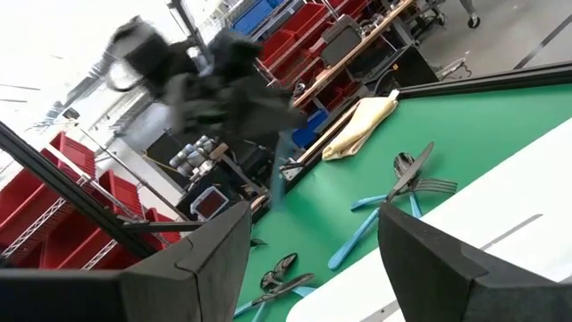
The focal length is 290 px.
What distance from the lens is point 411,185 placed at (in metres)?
0.395

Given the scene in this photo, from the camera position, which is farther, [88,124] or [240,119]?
[88,124]

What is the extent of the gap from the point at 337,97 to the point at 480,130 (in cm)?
307.2

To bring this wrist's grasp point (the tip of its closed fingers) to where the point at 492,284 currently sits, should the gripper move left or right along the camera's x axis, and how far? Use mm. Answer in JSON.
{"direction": "right", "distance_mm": 29}

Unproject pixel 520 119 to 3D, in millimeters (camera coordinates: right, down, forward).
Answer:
(281, -52, 344)

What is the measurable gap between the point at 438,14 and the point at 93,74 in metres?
4.057

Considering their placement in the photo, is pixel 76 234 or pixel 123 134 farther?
pixel 123 134

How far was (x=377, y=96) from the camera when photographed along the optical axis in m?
0.728

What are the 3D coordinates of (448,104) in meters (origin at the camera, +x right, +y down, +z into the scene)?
(0.280, -0.101, 0.499)

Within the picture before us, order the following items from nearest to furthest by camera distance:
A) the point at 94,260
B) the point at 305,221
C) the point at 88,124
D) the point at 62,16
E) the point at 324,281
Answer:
the point at 324,281 < the point at 305,221 < the point at 94,260 < the point at 62,16 < the point at 88,124

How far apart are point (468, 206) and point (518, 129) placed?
15.8 centimetres

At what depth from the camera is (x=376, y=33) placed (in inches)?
110.34

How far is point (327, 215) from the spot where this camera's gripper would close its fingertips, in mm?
413

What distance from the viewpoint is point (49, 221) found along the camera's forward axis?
146.7 centimetres

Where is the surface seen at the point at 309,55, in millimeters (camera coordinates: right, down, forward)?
(261, -1237, 3330)

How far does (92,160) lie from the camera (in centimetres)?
165.3

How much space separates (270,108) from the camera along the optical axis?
0.300 m

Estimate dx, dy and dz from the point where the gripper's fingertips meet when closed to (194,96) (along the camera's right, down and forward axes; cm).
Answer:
(-9.9, -8.2, 16.8)

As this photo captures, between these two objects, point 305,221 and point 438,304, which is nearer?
point 438,304

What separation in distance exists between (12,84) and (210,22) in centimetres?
200.2

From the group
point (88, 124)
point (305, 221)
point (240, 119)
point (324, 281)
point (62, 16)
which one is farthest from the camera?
point (88, 124)

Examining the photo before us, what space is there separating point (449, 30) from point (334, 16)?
55.33 inches

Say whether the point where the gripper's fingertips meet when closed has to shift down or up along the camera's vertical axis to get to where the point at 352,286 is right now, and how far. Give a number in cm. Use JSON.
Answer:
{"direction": "down", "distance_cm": 10.4}

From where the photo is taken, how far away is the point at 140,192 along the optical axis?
1950 mm

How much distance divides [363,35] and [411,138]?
2.782 metres

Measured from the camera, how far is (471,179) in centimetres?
32.9

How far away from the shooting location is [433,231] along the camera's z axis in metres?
0.081
